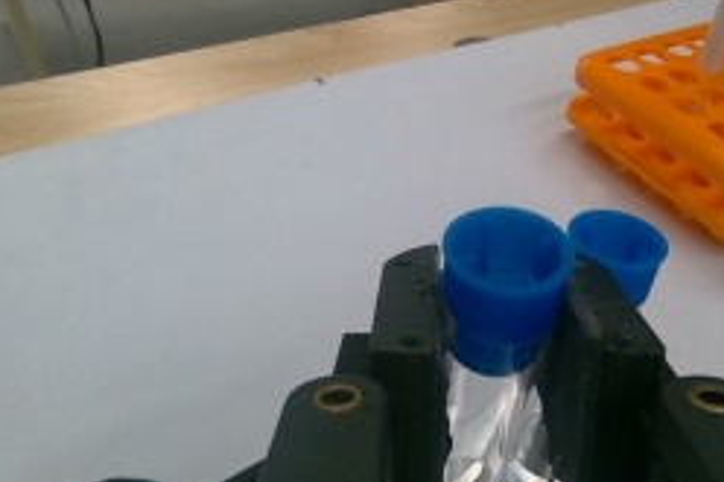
Report the longest visible dimension of the blue cap at pixel [506, 249]. Use m. Answer: 0.026 m
What does the blue cap at pixel [506, 249] measure across in m? Answer: 0.017 m
